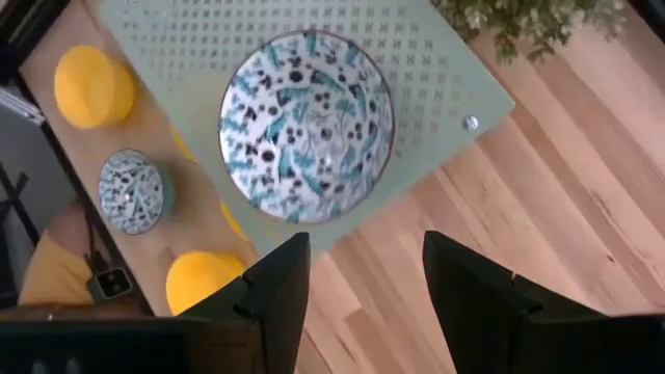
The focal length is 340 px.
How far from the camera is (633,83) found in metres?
0.33

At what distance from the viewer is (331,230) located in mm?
270

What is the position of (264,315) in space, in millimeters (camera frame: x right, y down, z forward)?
(-14, 23, 62)

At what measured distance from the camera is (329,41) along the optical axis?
0.21m

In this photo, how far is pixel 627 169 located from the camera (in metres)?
0.33

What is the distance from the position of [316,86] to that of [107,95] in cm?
46.2

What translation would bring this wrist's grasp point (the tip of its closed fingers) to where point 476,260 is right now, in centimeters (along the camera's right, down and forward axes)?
(2.3, -0.1, -2.5)

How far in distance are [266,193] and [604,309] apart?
36.0cm

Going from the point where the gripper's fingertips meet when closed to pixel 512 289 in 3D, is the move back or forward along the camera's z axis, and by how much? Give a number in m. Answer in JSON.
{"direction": "back", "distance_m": 0.042}

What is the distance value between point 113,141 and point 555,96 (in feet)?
2.03

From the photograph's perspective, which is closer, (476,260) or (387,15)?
(476,260)

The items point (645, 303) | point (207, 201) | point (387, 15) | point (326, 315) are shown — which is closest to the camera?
point (387, 15)

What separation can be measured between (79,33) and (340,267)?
0.57 meters

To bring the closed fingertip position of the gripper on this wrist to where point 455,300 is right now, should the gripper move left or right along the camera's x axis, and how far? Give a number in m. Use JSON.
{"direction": "right", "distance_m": 0.018}

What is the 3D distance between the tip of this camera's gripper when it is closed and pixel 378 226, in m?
0.31

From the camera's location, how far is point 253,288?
6.9cm

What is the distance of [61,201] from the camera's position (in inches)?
23.20

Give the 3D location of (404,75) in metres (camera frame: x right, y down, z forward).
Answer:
(0.046, -0.081, 0.242)

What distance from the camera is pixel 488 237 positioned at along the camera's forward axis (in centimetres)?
37.5

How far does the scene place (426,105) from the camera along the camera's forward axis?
23.9cm

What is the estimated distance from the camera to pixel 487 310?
69 mm

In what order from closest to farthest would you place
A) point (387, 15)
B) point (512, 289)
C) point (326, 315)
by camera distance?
point (512, 289) → point (387, 15) → point (326, 315)

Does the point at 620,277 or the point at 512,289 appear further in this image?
the point at 620,277

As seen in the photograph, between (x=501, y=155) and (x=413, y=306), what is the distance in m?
0.20

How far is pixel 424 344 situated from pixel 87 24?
69.7 centimetres

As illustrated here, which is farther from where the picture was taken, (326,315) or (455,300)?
(326,315)

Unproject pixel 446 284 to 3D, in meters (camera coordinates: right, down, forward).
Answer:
(0.027, 0.025, 0.088)
